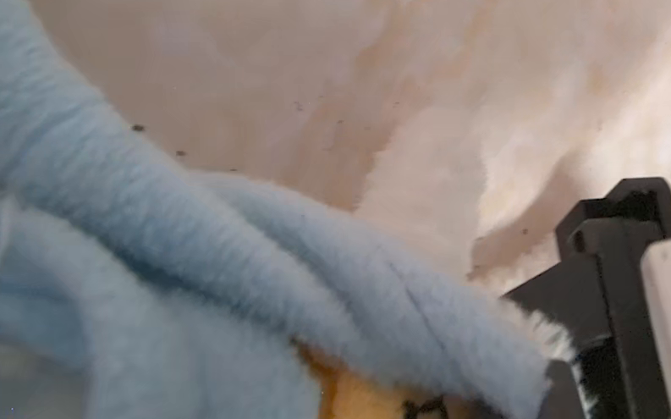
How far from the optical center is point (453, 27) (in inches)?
10.03

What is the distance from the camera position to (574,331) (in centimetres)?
13.4

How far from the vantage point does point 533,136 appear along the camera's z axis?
292 mm

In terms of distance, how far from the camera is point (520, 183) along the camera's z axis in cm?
29.4

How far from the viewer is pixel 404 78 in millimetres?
249

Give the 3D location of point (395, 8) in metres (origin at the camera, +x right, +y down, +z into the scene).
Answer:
(0.024, -0.080, 0.239)

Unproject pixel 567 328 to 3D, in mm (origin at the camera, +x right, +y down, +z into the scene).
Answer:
(55, 28, 135)

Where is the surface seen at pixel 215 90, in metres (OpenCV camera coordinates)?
(-0.039, -0.040, 0.215)

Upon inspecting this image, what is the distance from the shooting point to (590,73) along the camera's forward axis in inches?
12.01

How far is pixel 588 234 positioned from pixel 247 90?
5.16 inches

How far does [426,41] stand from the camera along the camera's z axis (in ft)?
0.816

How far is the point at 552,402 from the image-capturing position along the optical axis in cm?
8.4

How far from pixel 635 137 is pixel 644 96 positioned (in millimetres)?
27

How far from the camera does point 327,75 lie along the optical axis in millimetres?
232
